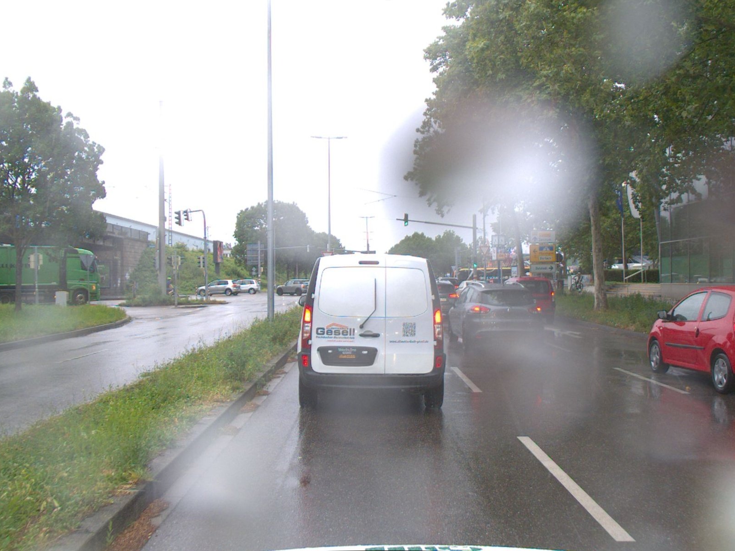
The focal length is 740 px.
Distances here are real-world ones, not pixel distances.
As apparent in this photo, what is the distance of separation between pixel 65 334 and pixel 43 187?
779cm

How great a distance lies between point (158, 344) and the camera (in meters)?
19.5

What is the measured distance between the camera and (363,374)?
824cm

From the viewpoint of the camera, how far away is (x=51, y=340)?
2241 centimetres

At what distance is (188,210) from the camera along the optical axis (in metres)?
55.6

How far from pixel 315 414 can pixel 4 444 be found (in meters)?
3.16

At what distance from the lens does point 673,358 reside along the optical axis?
1213 cm

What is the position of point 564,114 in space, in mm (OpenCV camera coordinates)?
(7281, -5652, 27153)

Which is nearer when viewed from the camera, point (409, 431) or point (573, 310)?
point (409, 431)

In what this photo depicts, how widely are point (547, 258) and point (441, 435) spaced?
3405cm

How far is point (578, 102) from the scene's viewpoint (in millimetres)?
17205

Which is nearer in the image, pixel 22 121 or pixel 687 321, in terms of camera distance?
pixel 687 321

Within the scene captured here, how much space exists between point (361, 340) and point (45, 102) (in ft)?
85.7

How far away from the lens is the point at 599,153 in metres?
26.1

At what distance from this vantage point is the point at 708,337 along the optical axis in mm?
10862

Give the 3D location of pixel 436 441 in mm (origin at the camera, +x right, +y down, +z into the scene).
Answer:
(763, 1741, 8181)

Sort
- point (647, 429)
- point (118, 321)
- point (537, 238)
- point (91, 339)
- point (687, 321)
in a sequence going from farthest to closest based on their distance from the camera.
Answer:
1. point (537, 238)
2. point (118, 321)
3. point (91, 339)
4. point (687, 321)
5. point (647, 429)

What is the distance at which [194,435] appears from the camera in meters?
6.64

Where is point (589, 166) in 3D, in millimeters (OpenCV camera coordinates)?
(8074, -3769, 26771)

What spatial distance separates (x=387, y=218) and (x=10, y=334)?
1648 cm

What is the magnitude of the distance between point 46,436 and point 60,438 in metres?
0.37

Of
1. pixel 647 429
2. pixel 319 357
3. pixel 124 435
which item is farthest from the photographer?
pixel 319 357

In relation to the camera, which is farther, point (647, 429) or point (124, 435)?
point (647, 429)
